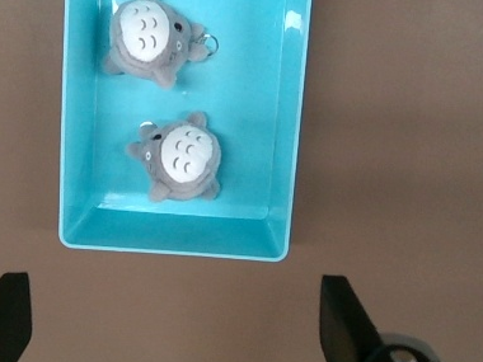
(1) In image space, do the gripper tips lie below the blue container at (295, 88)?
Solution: Yes.
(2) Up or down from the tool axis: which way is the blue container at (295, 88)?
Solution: Up.
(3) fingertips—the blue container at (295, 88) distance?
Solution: 37.3 cm.
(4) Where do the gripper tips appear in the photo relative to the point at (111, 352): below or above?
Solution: Above.
